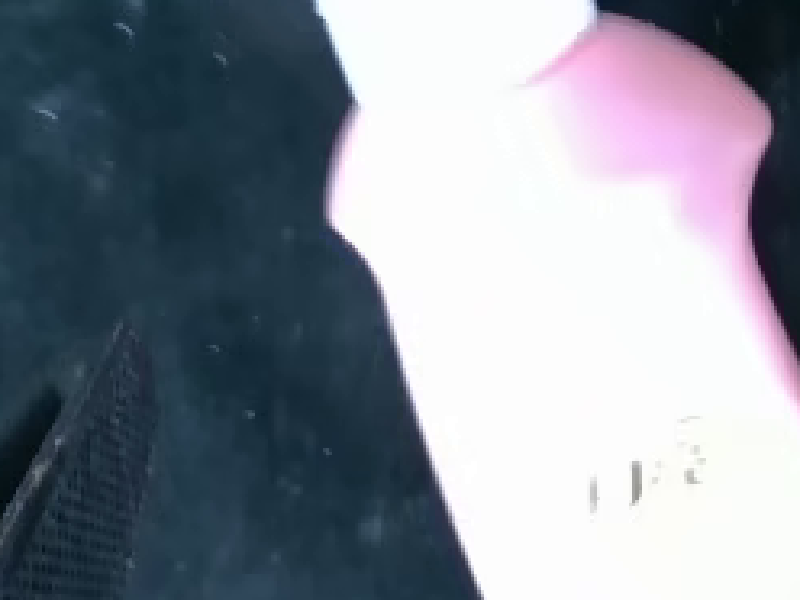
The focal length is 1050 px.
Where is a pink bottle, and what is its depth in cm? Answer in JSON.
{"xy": [579, 382], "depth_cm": 12.7}
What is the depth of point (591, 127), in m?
0.112
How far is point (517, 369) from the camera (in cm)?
12.5
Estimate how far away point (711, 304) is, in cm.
12.5
